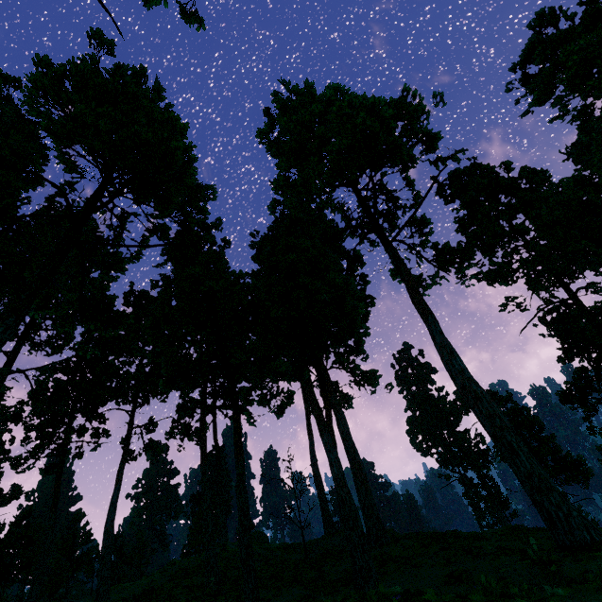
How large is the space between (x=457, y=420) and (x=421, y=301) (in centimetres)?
5174

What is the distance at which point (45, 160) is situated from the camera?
24965mm

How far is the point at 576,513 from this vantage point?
447 inches

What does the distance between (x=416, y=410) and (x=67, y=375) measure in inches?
2265

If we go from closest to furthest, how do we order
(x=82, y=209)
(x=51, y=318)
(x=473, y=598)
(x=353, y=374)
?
(x=473, y=598)
(x=82, y=209)
(x=353, y=374)
(x=51, y=318)

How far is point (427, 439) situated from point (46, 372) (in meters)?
64.9

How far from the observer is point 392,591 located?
4986mm

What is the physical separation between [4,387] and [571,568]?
200 feet

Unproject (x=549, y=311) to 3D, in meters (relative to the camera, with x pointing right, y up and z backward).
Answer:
(29.21, -1.23, -35.46)

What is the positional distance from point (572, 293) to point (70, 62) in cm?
3616

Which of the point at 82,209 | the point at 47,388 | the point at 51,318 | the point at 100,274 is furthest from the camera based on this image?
the point at 51,318

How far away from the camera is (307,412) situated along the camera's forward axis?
104 feet

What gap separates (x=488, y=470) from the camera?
50.8 meters

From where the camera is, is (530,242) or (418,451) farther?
(418,451)

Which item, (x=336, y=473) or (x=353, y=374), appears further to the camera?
(x=353, y=374)

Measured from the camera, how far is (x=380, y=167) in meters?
23.9

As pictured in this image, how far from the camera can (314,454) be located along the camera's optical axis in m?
28.8

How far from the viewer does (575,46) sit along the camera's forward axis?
21155mm

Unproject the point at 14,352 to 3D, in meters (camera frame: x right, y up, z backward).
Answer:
(-40.67, -7.41, -43.03)

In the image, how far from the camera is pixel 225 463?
67.6 m

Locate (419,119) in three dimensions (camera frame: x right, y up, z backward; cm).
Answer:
(877, 1341, -2238)

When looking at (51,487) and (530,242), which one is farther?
(51,487)

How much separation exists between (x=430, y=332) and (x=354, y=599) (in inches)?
588
